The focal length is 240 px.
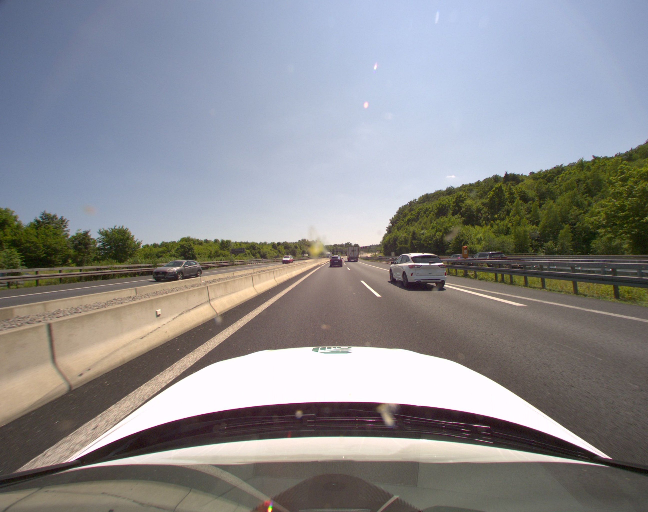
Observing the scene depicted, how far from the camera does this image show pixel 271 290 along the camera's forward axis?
11.2 m

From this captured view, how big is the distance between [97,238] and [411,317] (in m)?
58.5

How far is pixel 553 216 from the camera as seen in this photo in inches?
2272

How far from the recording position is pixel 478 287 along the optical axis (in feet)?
37.0

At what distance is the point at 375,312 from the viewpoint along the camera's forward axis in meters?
6.54

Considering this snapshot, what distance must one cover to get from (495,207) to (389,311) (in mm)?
81033

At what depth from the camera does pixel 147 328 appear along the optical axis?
4236mm

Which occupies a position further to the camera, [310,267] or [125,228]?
[125,228]

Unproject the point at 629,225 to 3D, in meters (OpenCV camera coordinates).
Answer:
(32.83, -3.09, 26.49)

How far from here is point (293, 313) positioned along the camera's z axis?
6502 millimetres

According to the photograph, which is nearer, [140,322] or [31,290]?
[140,322]

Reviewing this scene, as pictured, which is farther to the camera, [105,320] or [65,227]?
[65,227]

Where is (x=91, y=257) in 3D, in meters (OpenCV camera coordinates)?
(-41.62, 0.45, 42.63)

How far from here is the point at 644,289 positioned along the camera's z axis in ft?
27.8

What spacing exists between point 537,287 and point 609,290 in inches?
90.0

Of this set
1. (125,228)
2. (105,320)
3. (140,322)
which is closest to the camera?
(105,320)

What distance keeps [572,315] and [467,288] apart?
5.17 metres

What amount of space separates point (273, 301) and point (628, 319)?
30.5 ft

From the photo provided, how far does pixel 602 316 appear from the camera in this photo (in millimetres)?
5790

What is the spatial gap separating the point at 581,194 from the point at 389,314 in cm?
8294

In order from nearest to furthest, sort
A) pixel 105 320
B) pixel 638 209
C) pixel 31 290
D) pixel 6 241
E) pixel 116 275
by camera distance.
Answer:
pixel 105 320 < pixel 31 290 < pixel 116 275 < pixel 638 209 < pixel 6 241

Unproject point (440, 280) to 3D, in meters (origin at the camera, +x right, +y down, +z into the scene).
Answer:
(4.43, 1.02, 9.56)

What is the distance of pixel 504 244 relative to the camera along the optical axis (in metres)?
56.7
